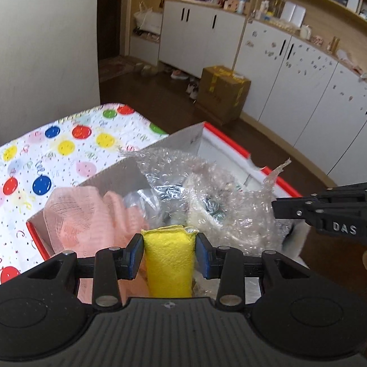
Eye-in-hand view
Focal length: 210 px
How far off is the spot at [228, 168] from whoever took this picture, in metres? about 0.319 metres
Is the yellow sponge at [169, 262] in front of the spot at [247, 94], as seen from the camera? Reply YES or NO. YES
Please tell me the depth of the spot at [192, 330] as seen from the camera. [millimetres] about 47 millimetres
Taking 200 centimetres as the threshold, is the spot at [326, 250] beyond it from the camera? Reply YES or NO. NO
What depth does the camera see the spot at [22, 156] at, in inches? about 13.3 inches
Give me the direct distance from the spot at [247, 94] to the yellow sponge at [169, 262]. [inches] about 75.2 inches
